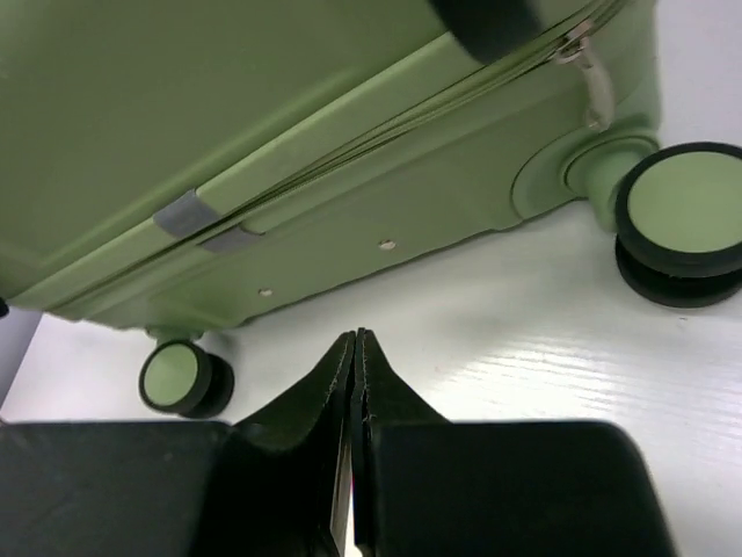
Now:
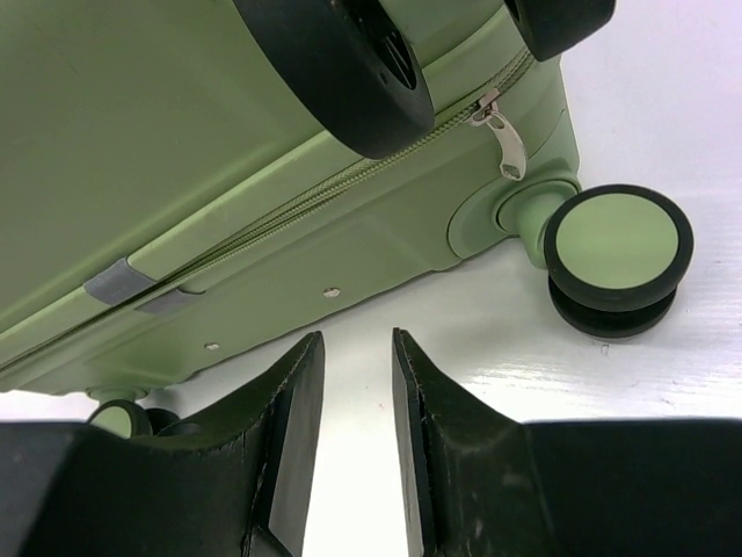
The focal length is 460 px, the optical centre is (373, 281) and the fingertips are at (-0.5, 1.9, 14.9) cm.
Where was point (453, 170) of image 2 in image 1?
[528, 118]
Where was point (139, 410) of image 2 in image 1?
[201, 352]
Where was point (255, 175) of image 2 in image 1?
[329, 106]
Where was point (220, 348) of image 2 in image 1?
[274, 295]
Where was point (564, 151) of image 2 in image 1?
[647, 105]
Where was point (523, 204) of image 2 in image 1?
[595, 163]
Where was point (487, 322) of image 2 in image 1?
[546, 287]
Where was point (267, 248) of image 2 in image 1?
[329, 191]
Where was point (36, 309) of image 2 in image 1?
[109, 237]
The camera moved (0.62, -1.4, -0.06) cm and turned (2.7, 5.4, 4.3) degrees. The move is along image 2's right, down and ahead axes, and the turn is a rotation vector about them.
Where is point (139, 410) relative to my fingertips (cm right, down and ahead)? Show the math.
Same point in image 1: (201, 352)
Lens distortion: too large to triangulate
Depth: about 32.3 cm
Right of the camera: about -16.6 cm
Down from the camera: about 9.1 cm
From the fingertips = (right, down, depth) - fingertips = (-16.6, 9.1, 32.3) - (-0.5, 1.9, 14.9) = (-16.1, 7.2, 17.4) cm
Between the fingers? no
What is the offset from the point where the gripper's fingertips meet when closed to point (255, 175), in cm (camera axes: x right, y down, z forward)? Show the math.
Same point in image 1: (329, 106)
Lens distortion: small
Without the rotation = (329, 106) rotated by (-2.7, -5.4, -4.3) degrees = (274, 133)
Shift in y = 133 - 175 = -42 px
Pixels from centre = 133 - 281 = -148 px
Depth = (focal length * move down - pixels from centre * move ahead) / shift = (460 * (-1.4) - (-148) * (-0.06)) / (-42) = (-644 - 8.88) / (-42) = -652.88 / (-42) = 15.5 cm
Right of the camera = (x - centre x) * depth / focal length = (255 - 373) * 15.5 / 460 = -4.0 cm
Down from the camera = (y - centre y) * depth / focal length = (175 - 281) * 15.5 / 460 = -3.6 cm
From the fingertips = (right, down, depth) - fingertips = (-4.0, -3.6, 15.5) - (-0.5, 1.9, 14.9) = (-3.5, -5.5, 0.6) cm
Between the fingers? no
